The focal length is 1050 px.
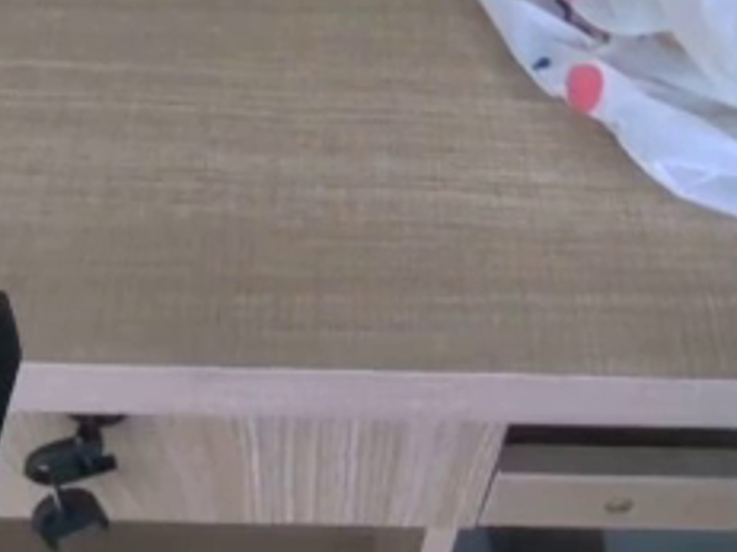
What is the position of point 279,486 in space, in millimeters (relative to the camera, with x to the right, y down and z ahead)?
(-33, 79, 383)

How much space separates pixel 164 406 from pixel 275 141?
0.098 meters

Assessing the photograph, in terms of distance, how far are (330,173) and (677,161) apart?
4.28 inches

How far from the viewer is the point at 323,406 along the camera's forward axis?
29.7 cm

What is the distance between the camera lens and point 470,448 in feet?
1.202

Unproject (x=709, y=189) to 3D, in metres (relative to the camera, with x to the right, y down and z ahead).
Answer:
(0.107, -0.026, 0.334)

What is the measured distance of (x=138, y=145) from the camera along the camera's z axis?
339 mm

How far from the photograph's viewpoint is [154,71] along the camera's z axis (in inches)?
14.21

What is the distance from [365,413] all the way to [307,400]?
0.056 feet

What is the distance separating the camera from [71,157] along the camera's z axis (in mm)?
334

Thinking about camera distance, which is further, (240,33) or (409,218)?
(240,33)

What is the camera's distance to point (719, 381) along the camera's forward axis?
294 millimetres

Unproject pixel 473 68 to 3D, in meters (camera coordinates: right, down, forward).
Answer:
(0.037, -0.072, 0.373)

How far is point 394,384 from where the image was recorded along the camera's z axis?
11.46 inches

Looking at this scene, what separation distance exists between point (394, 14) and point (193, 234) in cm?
12.6

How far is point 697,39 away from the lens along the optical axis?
30.0 centimetres

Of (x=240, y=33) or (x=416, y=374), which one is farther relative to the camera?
(x=240, y=33)

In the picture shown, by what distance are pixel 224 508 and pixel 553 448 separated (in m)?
0.127

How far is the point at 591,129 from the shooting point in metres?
0.358

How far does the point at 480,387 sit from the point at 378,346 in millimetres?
31
